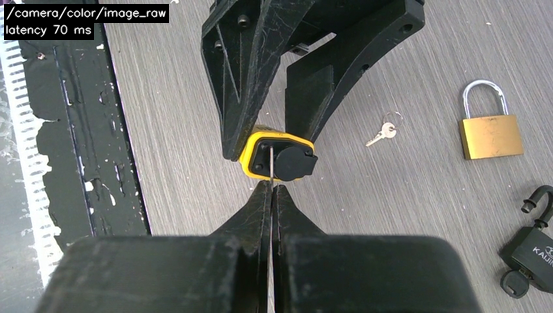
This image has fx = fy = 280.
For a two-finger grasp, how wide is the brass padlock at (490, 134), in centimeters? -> 6.9 cm
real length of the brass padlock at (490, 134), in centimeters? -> 10.1 cm
